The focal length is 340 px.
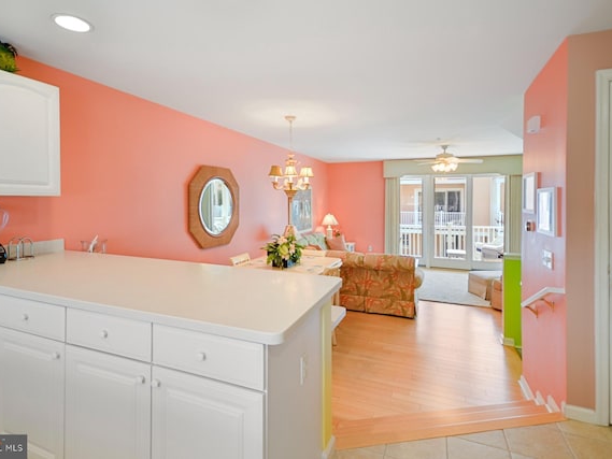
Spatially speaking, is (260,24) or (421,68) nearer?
(260,24)

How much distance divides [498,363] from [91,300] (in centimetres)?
365

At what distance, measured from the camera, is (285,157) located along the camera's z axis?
6.05 meters

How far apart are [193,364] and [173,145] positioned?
9.44ft

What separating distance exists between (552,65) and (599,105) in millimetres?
550

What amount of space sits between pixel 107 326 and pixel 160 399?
36 cm

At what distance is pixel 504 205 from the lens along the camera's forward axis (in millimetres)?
7330

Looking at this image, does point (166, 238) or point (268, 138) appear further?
point (268, 138)

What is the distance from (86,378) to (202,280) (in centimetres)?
63

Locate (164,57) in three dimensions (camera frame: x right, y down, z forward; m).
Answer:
(-0.98, -1.19, 2.30)

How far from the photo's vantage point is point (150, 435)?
1255 mm

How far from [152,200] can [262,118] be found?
158cm

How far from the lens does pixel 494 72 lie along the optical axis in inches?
105

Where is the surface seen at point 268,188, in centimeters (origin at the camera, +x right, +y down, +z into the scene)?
(-62, -66, 547)

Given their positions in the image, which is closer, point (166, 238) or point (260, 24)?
point (260, 24)

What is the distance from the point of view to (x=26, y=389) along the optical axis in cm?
152

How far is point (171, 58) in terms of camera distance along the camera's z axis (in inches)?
91.4

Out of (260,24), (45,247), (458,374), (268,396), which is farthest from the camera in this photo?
(458,374)

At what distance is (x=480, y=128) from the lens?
458 cm

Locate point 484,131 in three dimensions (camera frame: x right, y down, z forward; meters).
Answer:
(2.49, -1.37, 4.78)

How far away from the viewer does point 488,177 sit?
774 cm

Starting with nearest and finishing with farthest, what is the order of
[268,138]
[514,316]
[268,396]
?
[268,396]
[514,316]
[268,138]

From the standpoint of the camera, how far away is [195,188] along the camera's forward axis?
148 inches
